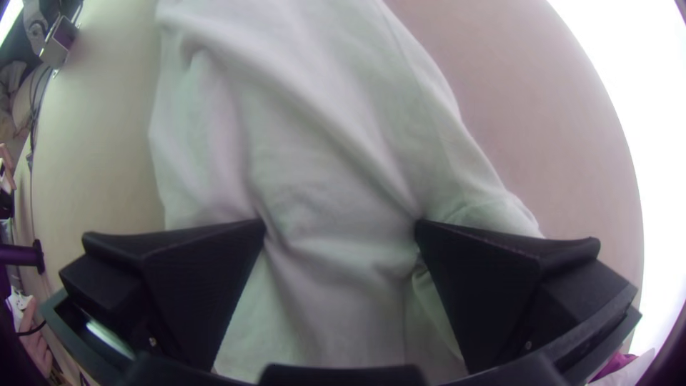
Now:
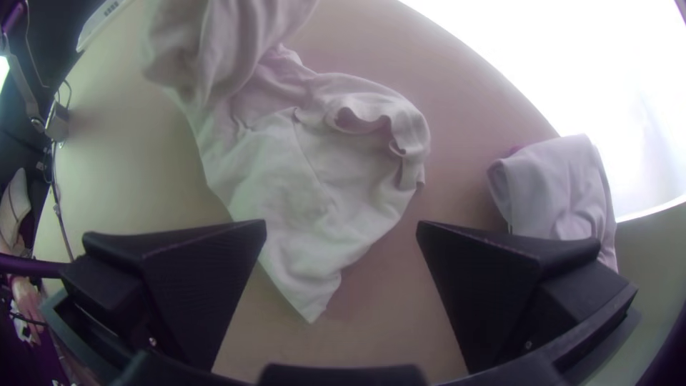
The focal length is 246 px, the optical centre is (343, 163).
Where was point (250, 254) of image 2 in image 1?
on the gripper
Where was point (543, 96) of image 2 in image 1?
out of view
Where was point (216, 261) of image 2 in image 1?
on the gripper
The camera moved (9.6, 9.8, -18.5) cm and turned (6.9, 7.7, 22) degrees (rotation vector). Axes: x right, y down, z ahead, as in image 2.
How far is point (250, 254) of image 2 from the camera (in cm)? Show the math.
Match in image 1: it moves with the camera, so can't triangulate
Depth by eye ≈ 8.6 cm
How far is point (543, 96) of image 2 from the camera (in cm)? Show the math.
Match in image 1: out of view, so can't triangulate
Depth by eye ≈ 31.5 cm
